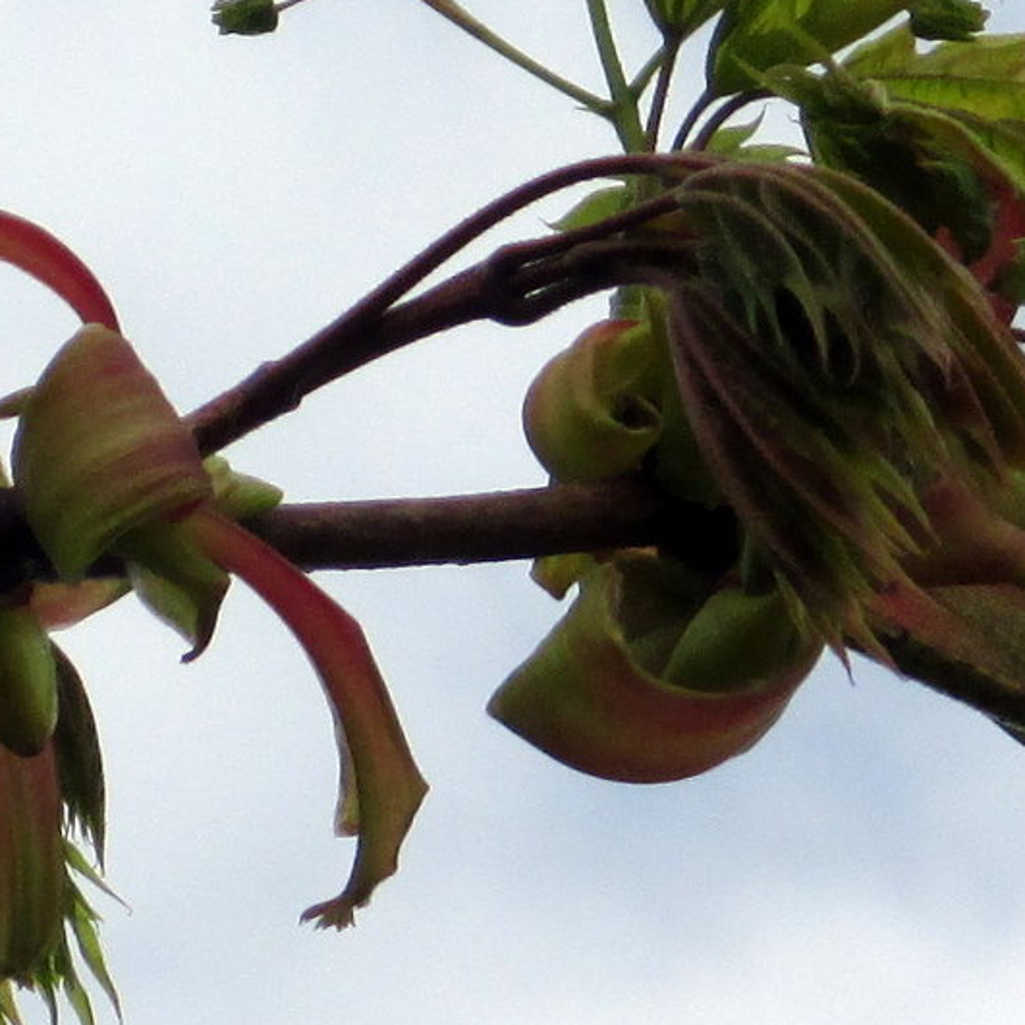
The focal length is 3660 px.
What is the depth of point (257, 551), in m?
0.192
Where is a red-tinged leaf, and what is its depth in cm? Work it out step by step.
Pixel: (350, 703)
Edges: (211, 510), (392, 873)
Size in the image = sqrt((392 - 211)^2 + (873 - 510)^2) = 406 px
Physical size ≈ 2.2 cm
Depth = focal length * physical size / size in the image = 3660 * 2.2 / 406 = 19.8 cm
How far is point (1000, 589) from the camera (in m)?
0.212
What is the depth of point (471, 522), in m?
0.196
